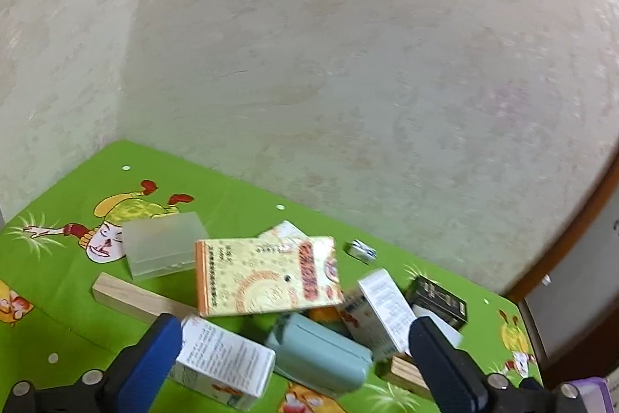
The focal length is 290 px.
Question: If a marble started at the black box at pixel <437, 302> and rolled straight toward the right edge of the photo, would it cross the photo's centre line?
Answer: No.

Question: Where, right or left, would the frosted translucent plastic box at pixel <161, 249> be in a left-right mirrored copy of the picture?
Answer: Right.

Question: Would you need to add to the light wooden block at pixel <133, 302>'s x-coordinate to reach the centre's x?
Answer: Yes.

